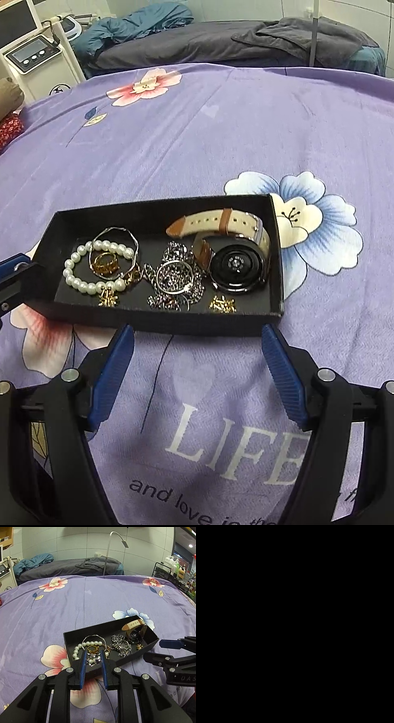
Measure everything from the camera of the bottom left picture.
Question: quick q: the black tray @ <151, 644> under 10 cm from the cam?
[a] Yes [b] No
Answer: b

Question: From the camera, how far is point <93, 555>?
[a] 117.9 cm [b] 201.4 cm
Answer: a

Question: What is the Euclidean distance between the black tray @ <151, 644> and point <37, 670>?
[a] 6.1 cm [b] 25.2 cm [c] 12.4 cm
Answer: b

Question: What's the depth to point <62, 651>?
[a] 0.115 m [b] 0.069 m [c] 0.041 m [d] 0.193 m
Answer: d

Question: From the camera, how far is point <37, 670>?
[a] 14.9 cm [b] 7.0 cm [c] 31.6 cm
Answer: a

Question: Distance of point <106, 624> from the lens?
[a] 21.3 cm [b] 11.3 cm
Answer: a

